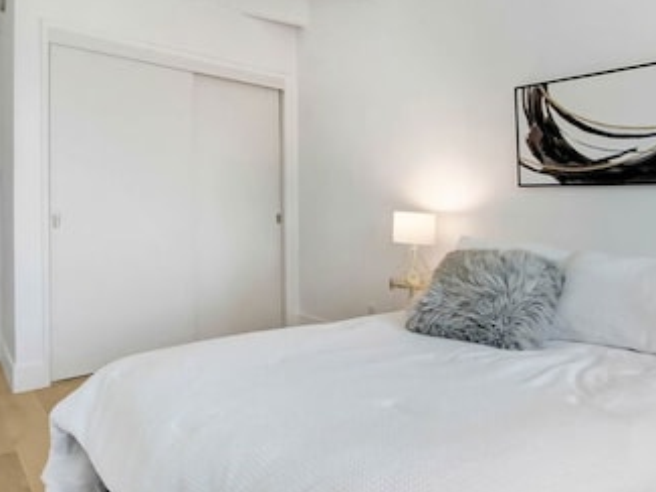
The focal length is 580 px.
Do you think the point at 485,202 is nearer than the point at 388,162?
Yes

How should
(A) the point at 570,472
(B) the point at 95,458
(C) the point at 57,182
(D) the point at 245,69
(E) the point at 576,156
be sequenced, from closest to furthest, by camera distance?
(A) the point at 570,472
(B) the point at 95,458
(E) the point at 576,156
(C) the point at 57,182
(D) the point at 245,69

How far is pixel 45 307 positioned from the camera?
3132 millimetres

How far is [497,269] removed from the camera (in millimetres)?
2126

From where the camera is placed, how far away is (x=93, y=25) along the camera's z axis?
3.22 meters

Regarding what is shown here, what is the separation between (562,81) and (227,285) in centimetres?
245

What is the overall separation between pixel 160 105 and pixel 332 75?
45.2 inches

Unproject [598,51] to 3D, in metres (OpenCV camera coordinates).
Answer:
(1.13, -0.81, 2.48)

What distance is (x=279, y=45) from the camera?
411cm

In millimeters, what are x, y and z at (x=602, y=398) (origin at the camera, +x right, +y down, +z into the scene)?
(674, 376, 1432)

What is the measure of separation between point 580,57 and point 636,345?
1.32 m

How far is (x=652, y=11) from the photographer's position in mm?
2307

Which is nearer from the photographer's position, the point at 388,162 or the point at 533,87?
the point at 533,87

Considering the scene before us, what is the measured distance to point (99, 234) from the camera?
338cm

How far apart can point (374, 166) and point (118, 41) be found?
1.66 m

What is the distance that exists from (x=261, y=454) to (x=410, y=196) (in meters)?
2.46

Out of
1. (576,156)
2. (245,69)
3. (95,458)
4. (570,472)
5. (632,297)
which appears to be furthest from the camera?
(245,69)

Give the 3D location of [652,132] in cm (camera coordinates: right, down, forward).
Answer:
(125, -44, 227)

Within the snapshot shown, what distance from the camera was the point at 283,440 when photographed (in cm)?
114

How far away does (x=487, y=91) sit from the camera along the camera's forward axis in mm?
2928

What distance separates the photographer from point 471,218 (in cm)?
302

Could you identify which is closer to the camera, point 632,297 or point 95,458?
point 95,458

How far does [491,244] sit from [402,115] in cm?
123
